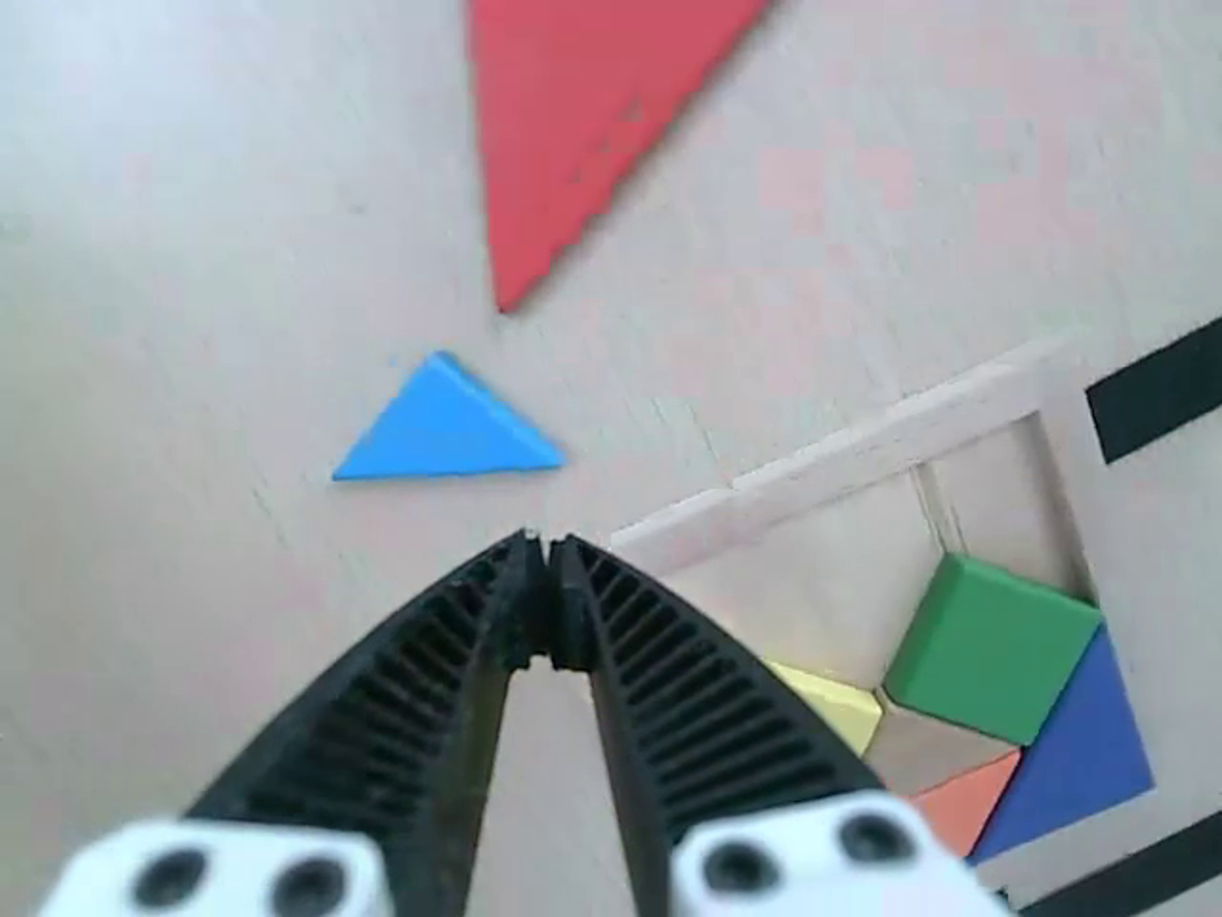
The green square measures 0.040 m across.
